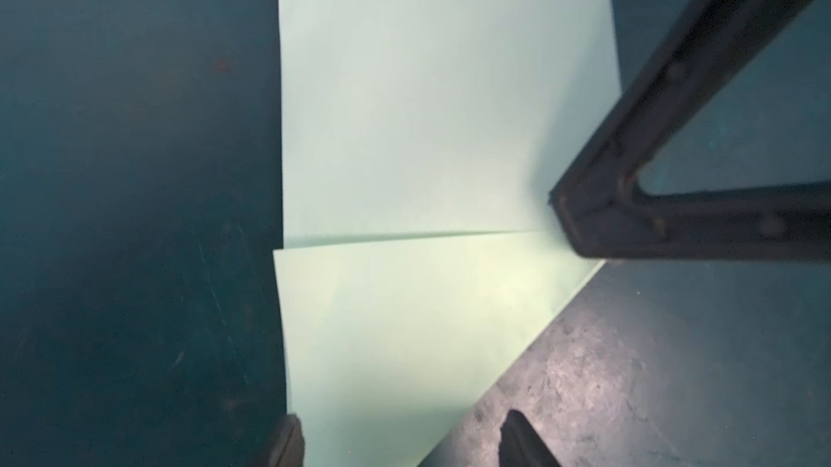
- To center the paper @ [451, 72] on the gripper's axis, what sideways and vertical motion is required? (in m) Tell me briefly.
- Move 0.020 metres to the right and 0.060 metres up.
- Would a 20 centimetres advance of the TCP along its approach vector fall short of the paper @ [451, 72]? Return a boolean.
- False
